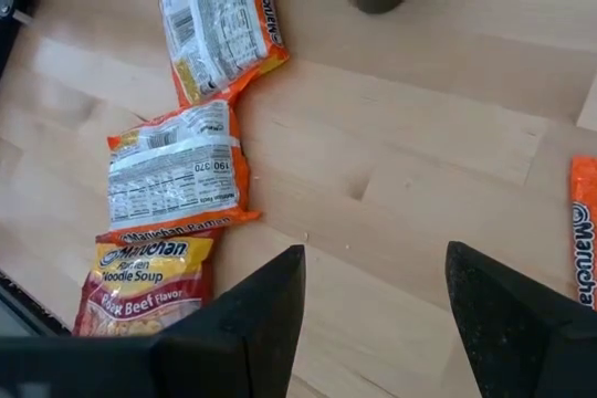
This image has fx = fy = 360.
best vertical move in the frame to get away from the barcode at (181, 18): down
The sideways direction that takes the gripper toward the barcode at (181, 18) is left.
